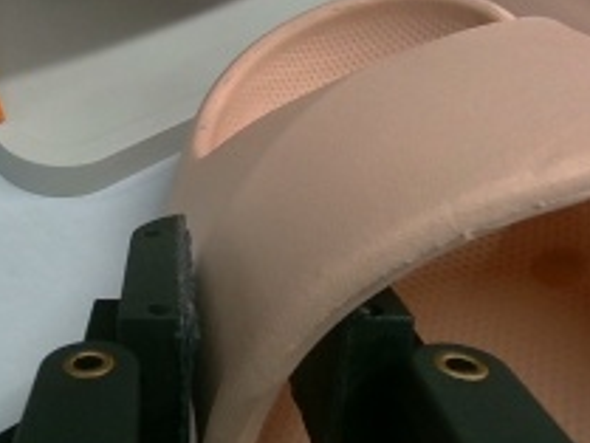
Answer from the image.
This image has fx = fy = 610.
**Need the closer of pixel column 354, row 277 and pixel column 108, row 15 to the camera.**
Pixel column 354, row 277

**Need the closer of pixel column 142, row 117 and pixel column 399, row 238 to the camera.**
Pixel column 399, row 238

**Need the closer of pixel column 201, row 387 and pixel column 40, row 69 to the camera.**
Pixel column 201, row 387

**Range to pixel column 241, row 323 in cm?**
7.8 centimeters

